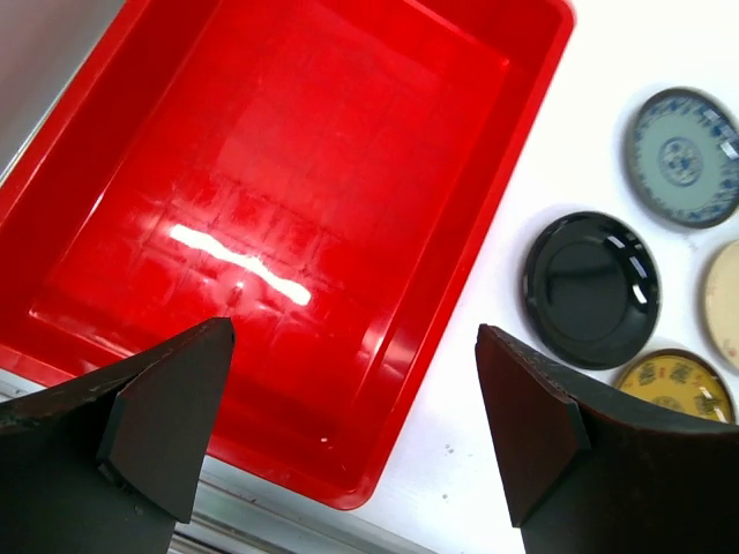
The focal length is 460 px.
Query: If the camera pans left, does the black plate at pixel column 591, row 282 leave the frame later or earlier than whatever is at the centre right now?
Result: earlier
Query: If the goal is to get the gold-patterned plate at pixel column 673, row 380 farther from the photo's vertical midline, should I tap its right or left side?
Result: left
